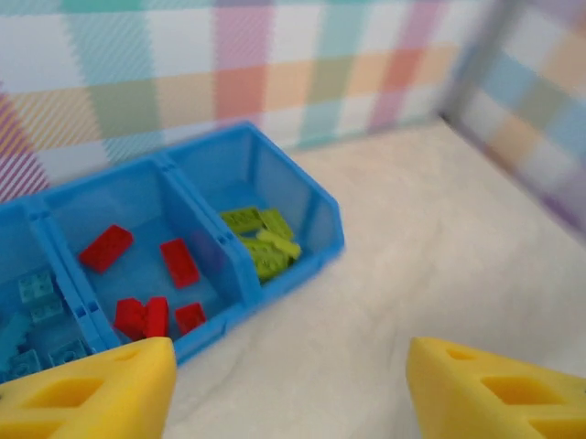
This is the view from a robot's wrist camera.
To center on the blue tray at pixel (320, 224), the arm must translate right.
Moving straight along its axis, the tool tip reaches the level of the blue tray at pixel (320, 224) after 38 cm.
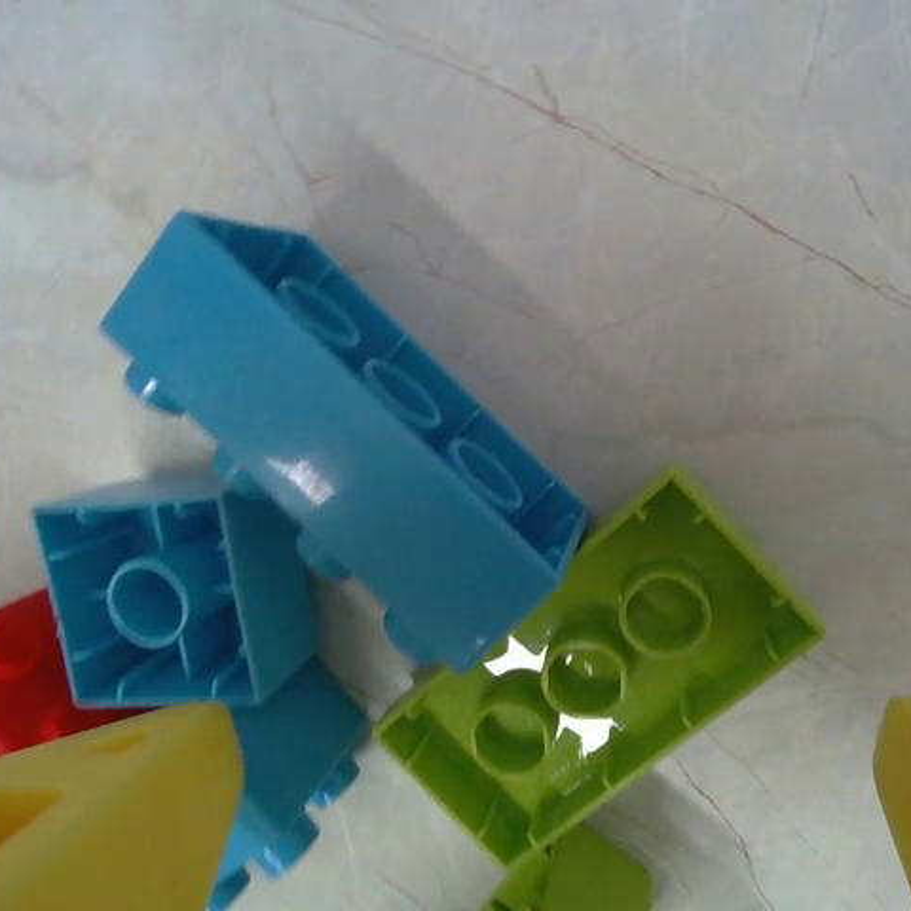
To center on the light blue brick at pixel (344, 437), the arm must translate left.
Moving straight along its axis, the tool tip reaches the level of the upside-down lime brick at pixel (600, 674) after 2 cm.
